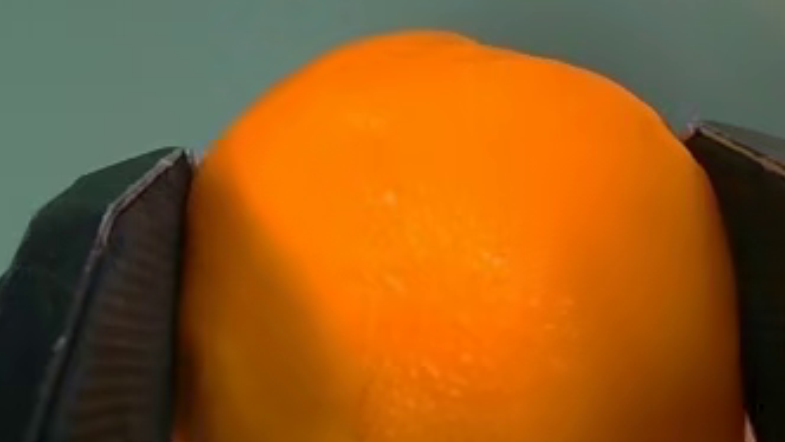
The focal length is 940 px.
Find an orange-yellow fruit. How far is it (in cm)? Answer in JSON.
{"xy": [462, 414], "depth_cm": 7.2}
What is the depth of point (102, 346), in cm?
6.6
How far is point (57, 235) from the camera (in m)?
0.073
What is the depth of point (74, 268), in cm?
6.9
